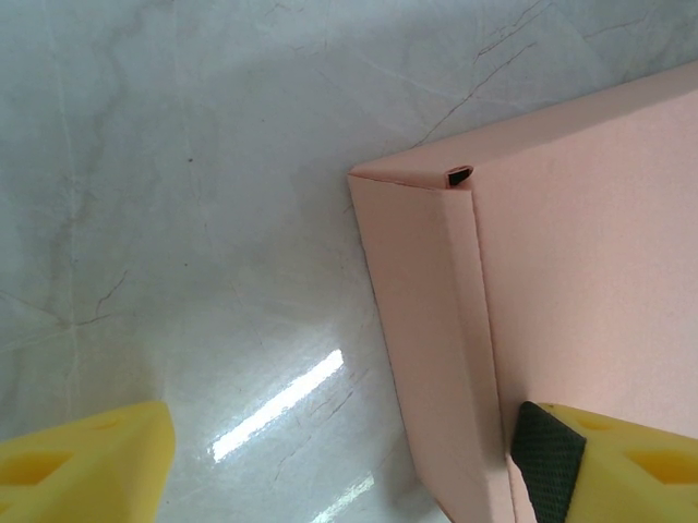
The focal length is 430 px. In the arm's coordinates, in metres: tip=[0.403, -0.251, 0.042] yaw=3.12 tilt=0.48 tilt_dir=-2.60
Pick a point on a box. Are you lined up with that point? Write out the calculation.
Box: pixel (589, 295)
Going straight down, the gripper lands at: (309, 378)
Offset right in the image ≈ 0.049 m
Offset up in the image ≈ 0.027 m
Image right, in the arm's axes = (cos(yaw), sin(yaw)) = (cos(3.12), sin(3.12)) = (-1.000, 0.022)
Image up, in the arm's axes = (-sin(yaw), cos(yaw)) = (-0.022, -1.000)
Move = offset right × image right + offset up × image up = 0.049 × (-1.000, 0.022) + 0.027 × (-0.022, -1.000) = (-0.050, -0.026) m
Goal = tip + move = (0.403, -0.251) + (-0.050, -0.026) = (0.353, -0.277) m
Distance to move = √((-0.050)² + (-0.026)²) = 0.056 m
Lined up (within 0.02 m)? 0.056 ≥ 0.02, so no
